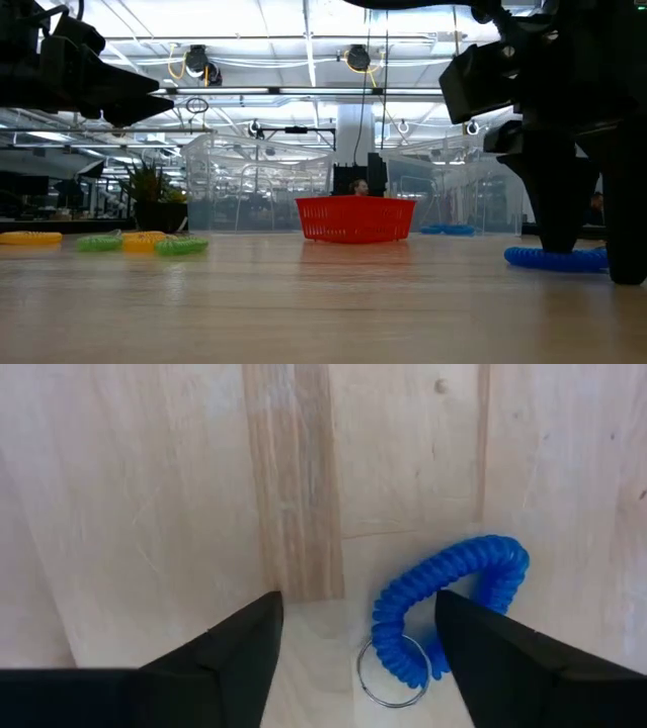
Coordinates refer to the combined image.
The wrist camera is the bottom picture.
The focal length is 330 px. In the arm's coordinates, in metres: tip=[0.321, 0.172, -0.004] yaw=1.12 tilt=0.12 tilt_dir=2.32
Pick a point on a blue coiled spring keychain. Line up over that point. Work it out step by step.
Blue coiled spring keychain: pixel (436, 572)
Where the gripper would land: (356, 603)
Gap right in the picture ~ 0.022 m
Gap up in the picture ~ 0.014 m
Picture right, in the arm's axes = (cos(yaw), sin(yaw)) = (cos(1.12), sin(1.12)) = (0.436, 0.900)
Picture up, in the arm's axes = (-sin(yaw), cos(yaw)) = (-0.900, 0.436)
Move = gap right * picture right + gap up * picture up = 0.022 * (0.436, 0.900) + 0.014 * (-0.900, 0.436) = (-0.003, 0.026) m
Target = tip + move = (0.321, 0.172) + (-0.003, 0.026) = (0.318, 0.198) m
Length of the move = sqrt((-0.003)**2 + 0.026**2) = 0.026 m
Lined up to begin with (within 0.02 m)? 0.026 >= 0.02, so no
